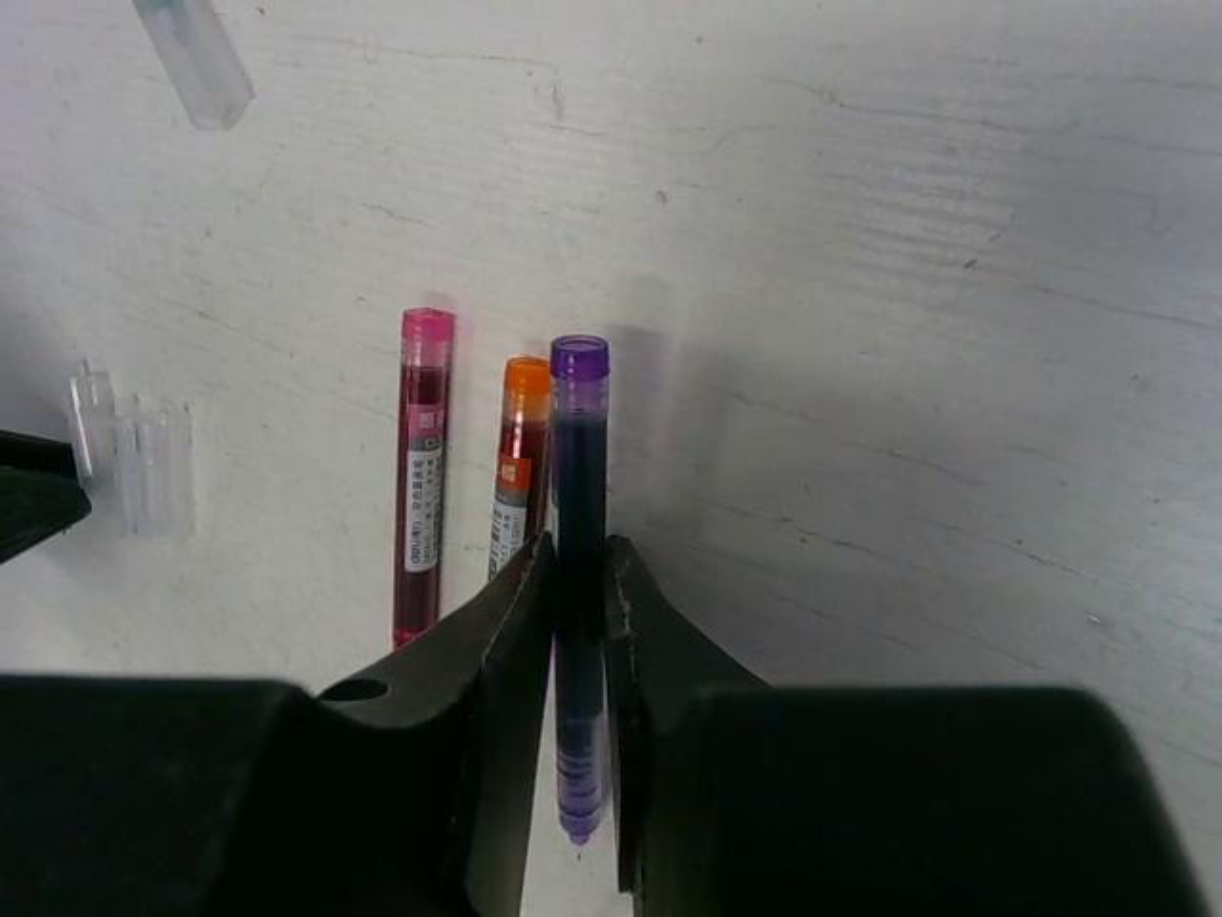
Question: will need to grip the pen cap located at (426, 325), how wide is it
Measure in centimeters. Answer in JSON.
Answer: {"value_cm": 1.0}

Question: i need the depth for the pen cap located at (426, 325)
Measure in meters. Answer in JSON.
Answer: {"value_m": 0.152}

